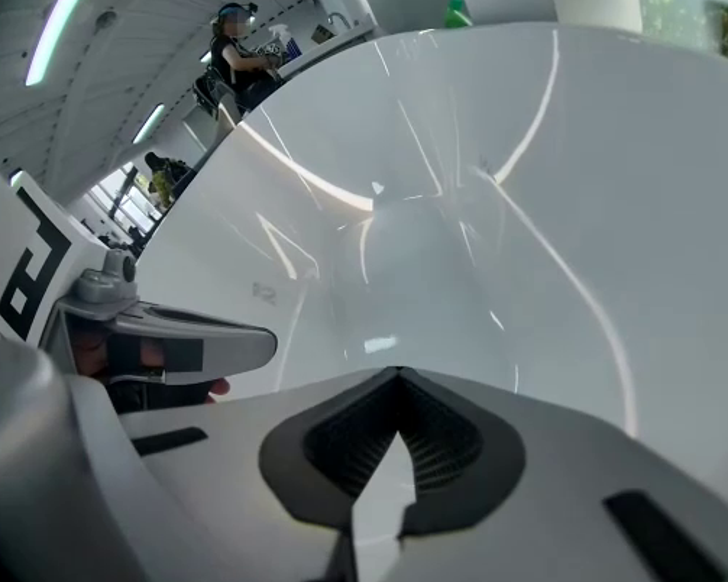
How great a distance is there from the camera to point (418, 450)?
91 mm

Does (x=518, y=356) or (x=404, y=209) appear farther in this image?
(x=404, y=209)

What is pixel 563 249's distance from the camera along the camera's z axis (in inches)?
6.72

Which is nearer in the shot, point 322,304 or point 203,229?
point 203,229

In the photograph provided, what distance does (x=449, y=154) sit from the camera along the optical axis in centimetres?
41.5

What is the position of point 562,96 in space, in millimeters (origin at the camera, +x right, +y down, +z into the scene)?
(154, -153, 89)

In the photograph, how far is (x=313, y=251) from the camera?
2.228 feet

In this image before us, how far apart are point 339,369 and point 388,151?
0.671 meters

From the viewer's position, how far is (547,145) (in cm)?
13.6

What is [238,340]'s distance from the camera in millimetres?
129

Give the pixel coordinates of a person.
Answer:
[238, 49]

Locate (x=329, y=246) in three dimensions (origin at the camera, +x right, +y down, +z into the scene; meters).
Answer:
(-0.118, -0.146, 0.724)

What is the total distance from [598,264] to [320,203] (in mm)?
794

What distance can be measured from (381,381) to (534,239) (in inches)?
10.32

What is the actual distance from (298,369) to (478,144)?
527 mm

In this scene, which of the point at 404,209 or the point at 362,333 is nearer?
the point at 362,333

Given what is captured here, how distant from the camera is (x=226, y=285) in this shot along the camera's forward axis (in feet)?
1.335

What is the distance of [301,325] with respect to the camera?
501 millimetres
